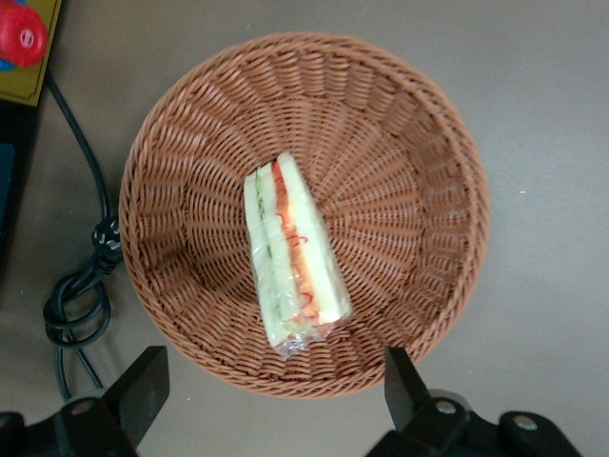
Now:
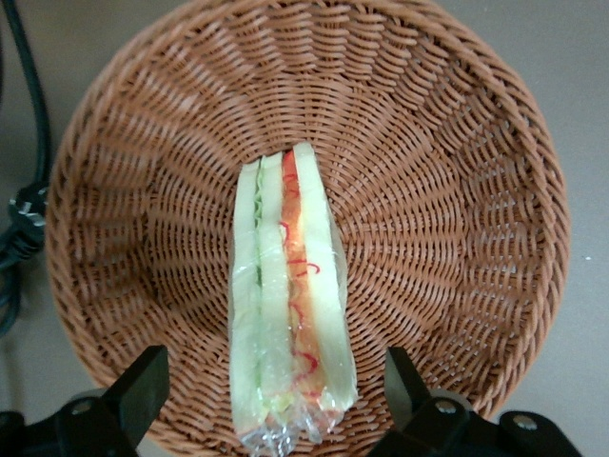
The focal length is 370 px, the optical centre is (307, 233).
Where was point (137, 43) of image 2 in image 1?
[156, 110]
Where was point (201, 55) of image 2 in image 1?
[200, 107]
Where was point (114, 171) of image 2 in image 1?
[157, 200]
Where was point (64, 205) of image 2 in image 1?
[131, 230]
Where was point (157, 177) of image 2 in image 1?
[186, 197]
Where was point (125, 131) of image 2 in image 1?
[159, 171]
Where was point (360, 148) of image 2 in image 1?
[327, 146]
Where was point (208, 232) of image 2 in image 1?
[231, 230]
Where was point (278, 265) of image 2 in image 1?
[280, 242]
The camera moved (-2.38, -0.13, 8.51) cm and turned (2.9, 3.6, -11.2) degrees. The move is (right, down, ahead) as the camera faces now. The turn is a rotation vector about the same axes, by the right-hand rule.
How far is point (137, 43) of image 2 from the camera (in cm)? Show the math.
In image 1: (156, 110)
Lens distortion: small
With the camera's turn undone = (156, 110) rotated by (-2.9, -3.6, 11.2) degrees = (157, 98)
Shift in y = 98 - 43 = 55 px
Pixels from centre = 98 - 233 = -135 px
Depth = (focal length * move down - pixels from centre * move ahead) / shift = (370 * (-0.13) - (-135) * 8.51) / 55 = (-48.1 - (-1148.85)) / 55 = 1100.75 / 55 = 20.0 cm
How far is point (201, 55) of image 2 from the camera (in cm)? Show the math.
In image 1: (200, 107)
Lens distortion: small
With the camera's turn undone = (200, 107) rotated by (-2.9, -3.6, 11.2) degrees = (202, 105)
Shift in y = 105 - 55 = 50 px
Pixels from centre = 105 - 233 = -128 px
Depth = (focal length * move down - pixels from centre * move ahead) / shift = (370 * (-0.13) - (-128) * 8.51) / 50 = (-48.1 - (-1089.28)) / 50 = 1041.18 / 50 = 20.8 cm
